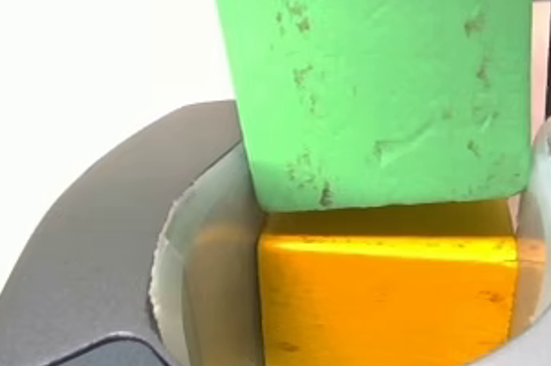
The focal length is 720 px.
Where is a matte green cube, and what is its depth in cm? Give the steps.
Position in the image: (376, 44)
Endpoints: (237, 97), (529, 43)
Span in the image = √((529 - 237)² + (97 - 43)²) = 297 px
Real span ≈ 3.7 cm
Depth = focal length · real span / span in the image = 720 · 3.7 / 297 = 9.0 cm
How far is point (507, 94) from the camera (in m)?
0.09
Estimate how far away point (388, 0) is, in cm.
8.7
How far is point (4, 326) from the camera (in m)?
0.08
